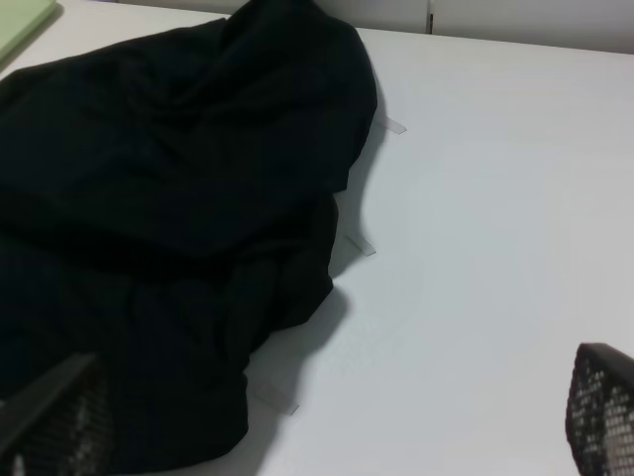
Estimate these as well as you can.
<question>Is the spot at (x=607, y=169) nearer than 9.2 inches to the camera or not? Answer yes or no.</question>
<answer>no</answer>
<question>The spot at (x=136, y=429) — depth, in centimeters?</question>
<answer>36.1 centimeters</answer>
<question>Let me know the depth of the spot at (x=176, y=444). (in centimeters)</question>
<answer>35.8 centimeters</answer>
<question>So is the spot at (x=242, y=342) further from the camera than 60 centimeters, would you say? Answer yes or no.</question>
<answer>no</answer>
